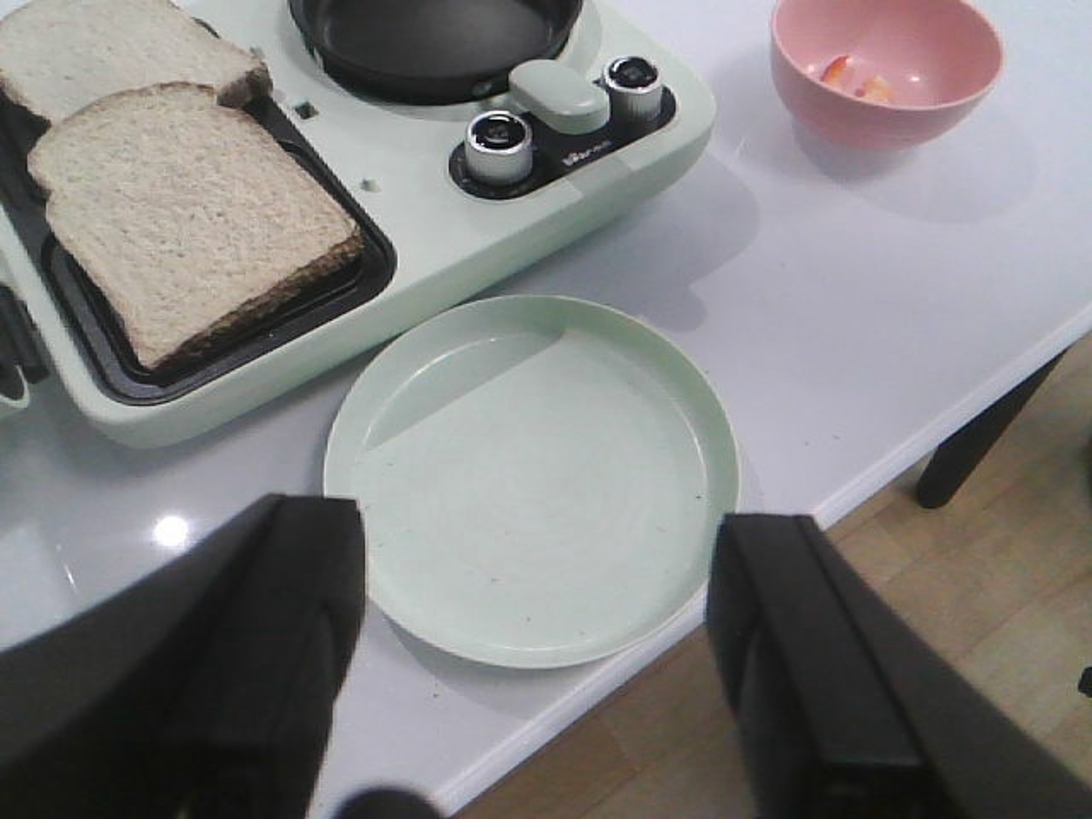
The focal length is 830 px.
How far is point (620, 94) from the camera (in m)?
0.429
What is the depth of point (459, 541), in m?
0.366
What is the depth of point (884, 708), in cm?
7.6
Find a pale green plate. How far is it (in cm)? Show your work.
Pixel: (533, 471)
Edge pixels: (463, 305), (610, 655)
Apparent size = √((610 - 463)² + (655 - 305)²) = 380 px
Physical size ≈ 18.0 cm
Distance from the camera = focal length × physical size / apparent size = 830 × 18.0 / 380 = 39.3 cm
